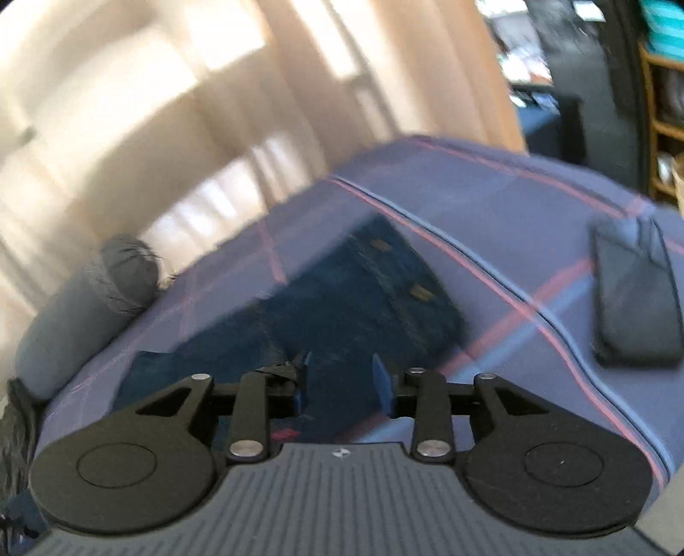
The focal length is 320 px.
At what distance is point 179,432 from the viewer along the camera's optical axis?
5.7cm

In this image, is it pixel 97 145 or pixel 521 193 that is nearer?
pixel 521 193

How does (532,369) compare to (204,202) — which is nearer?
(532,369)

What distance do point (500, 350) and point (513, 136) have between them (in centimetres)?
61.2

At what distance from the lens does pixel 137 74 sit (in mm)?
386

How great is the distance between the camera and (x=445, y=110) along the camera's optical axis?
0.55m

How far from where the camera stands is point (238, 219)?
61.6 cm

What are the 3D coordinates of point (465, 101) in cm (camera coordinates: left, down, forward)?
(-22.7, -34.8, 50.7)

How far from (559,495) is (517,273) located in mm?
223

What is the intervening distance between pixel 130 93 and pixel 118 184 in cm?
18.1

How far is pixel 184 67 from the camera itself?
16.40 inches

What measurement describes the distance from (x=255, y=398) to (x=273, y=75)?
555 mm

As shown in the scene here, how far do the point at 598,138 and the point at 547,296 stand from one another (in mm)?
1465

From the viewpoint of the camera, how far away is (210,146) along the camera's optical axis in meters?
0.52

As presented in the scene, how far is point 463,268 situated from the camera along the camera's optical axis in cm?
26.1

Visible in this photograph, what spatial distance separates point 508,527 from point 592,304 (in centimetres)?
20.9

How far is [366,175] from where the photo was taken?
0.50 metres

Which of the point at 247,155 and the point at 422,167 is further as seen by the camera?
the point at 247,155

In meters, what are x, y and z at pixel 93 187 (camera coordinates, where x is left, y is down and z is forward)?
(0.499, -0.190, 0.457)

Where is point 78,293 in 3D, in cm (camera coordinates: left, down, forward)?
(50.9, 1.9, 44.6)

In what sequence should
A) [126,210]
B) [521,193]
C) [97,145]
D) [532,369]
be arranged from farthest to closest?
[126,210]
[97,145]
[521,193]
[532,369]

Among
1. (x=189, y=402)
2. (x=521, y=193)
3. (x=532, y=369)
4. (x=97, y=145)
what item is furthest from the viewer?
(x=97, y=145)

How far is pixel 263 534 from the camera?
3.5cm
